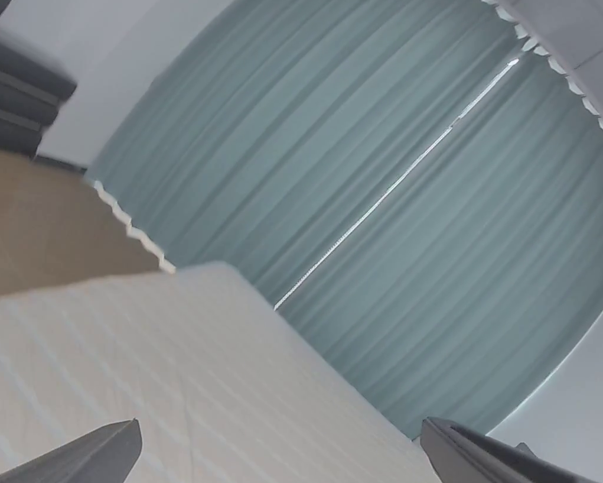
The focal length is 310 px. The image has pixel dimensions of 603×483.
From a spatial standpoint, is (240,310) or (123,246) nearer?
(240,310)

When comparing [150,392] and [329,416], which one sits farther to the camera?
[329,416]

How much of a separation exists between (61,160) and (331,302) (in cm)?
196.0

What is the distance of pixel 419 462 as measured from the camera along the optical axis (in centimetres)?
121.2

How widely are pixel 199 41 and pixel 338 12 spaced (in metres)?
0.935

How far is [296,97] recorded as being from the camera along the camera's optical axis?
1799 mm

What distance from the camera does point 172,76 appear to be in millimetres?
1847

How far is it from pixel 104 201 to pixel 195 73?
43.01 inches

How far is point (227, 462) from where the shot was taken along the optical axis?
1.511 ft

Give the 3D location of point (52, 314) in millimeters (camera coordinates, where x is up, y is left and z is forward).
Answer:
(-115, 422, 413)

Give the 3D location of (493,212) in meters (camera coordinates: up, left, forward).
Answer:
(0.196, -1.159, 1.695)

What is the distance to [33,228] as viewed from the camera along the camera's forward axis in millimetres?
1108

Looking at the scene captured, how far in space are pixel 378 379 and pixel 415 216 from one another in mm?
1013

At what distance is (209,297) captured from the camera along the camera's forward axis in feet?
3.351

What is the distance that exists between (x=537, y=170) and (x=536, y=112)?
0.398 m

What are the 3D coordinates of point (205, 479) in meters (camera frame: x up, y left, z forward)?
(-0.384, 0.154, 0.392)

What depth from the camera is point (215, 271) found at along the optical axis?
4.203 feet

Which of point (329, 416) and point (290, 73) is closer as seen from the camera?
point (329, 416)

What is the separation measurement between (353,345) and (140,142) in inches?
75.26

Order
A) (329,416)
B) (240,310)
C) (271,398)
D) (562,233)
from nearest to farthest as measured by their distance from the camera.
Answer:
1. (271,398)
2. (329,416)
3. (240,310)
4. (562,233)

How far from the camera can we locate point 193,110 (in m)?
1.846

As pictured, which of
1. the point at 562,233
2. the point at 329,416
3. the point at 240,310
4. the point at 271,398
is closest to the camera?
the point at 271,398

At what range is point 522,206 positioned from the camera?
167.8 centimetres
